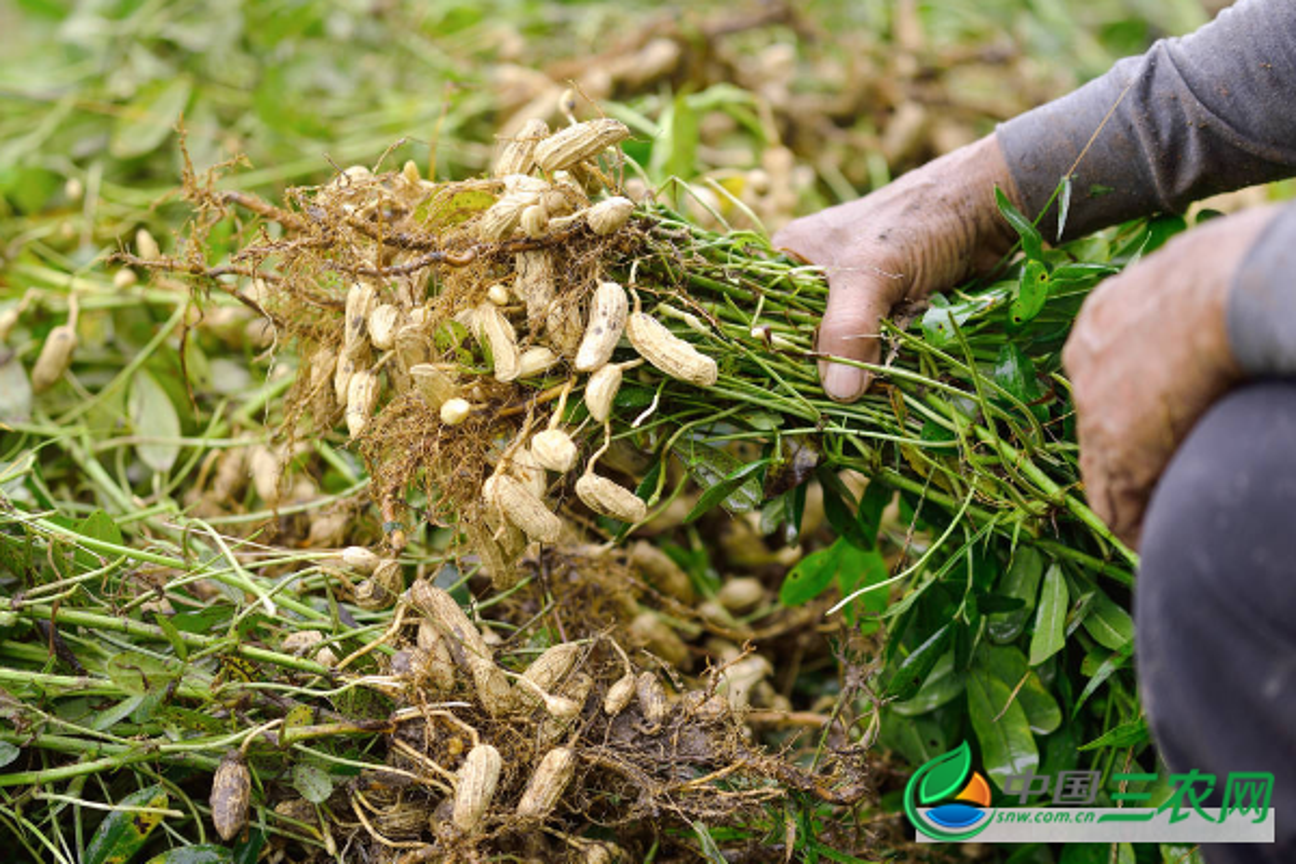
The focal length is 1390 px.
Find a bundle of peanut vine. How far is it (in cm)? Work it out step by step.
Pixel: (711, 396)
Endpoints: (193, 223), (1126, 577)
Span in the image = sqrt((1126 - 193)**2 + (577 - 223)**2) = 998 px
Physical span ~ 46.2 cm
Distance = focal length * physical span / span in the image = 1390 * 46.2 / 998 = 64.3 cm
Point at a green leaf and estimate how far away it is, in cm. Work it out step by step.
Pixel: (1001, 729)
Endpoints: (977, 670), (1016, 772)
Span in the image = sqrt((1016 - 977)**2 + (772 - 670)**2) = 109 px
Physical span ~ 5.3 cm
Distance = focal length * physical span / span in the image = 1390 * 5.3 / 109 = 67.6 cm
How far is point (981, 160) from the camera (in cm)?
71.8
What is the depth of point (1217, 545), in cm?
46.4
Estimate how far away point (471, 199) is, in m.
0.653
